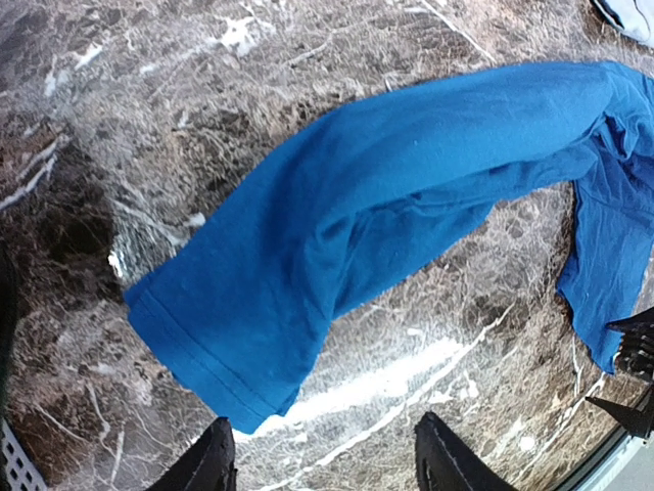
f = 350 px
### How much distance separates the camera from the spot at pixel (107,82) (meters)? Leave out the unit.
0.159

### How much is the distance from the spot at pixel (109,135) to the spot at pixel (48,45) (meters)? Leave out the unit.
0.084

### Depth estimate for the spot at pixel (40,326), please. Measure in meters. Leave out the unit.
0.151

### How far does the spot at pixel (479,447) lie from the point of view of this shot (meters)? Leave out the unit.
0.226

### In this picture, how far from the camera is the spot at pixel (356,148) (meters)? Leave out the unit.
0.160

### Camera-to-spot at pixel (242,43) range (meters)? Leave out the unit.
0.178

